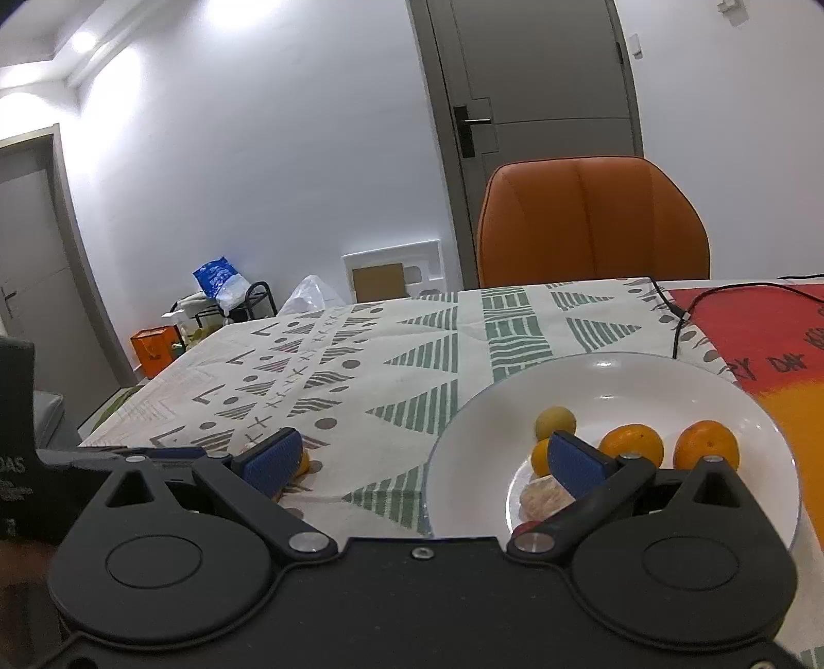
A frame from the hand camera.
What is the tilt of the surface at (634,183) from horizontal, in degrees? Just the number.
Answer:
62
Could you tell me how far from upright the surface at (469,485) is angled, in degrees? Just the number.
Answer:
46
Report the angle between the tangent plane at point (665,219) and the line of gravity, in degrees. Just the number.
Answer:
19
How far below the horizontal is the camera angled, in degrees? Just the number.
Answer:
26
